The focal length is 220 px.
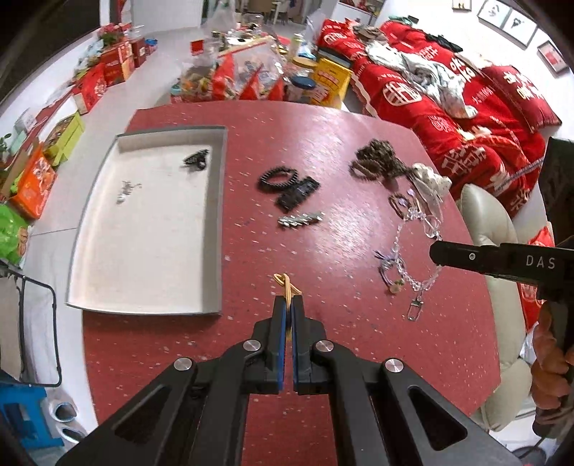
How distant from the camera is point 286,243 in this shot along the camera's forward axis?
0.960ft

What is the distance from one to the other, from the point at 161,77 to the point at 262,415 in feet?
7.775

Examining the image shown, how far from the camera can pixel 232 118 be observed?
380 millimetres

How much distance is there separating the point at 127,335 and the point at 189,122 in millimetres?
386

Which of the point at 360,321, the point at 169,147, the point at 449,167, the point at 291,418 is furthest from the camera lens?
the point at 449,167

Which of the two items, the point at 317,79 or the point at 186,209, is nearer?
the point at 186,209

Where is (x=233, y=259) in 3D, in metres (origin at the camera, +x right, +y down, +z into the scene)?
(-0.069, 0.018, 0.268)

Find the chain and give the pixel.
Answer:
(418, 251)

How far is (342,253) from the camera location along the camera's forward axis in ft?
1.001

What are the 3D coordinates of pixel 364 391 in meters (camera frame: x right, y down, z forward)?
(0.023, 0.046, 0.055)

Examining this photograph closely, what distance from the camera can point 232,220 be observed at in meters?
0.289

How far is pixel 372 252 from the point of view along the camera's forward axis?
12.50 inches

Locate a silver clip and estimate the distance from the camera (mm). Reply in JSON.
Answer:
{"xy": [299, 219], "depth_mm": 304}

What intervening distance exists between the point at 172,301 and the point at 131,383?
0.124 m

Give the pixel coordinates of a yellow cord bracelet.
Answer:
(283,283)

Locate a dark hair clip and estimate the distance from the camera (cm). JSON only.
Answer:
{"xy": [196, 159], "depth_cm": 29.9}

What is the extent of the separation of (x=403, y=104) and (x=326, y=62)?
0.743 metres

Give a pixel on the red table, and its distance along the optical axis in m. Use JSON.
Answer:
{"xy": [323, 143], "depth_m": 0.401}

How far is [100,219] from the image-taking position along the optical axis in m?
0.237

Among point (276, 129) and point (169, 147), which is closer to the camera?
point (169, 147)

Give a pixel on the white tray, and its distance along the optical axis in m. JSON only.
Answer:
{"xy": [143, 229], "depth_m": 0.250}

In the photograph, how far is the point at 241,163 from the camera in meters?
0.334

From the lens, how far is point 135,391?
0.170 metres
